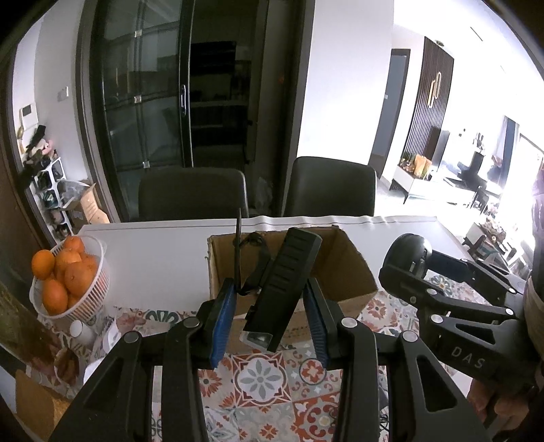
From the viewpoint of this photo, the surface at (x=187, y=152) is 52.1 in away.
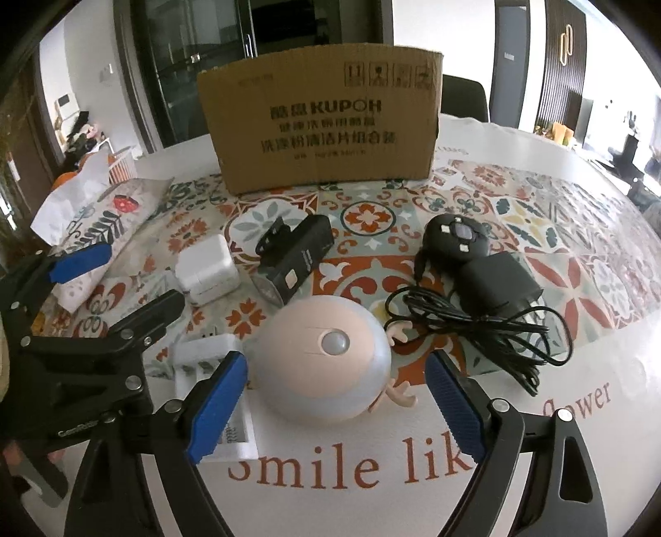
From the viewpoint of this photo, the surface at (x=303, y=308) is 5.1 in away.
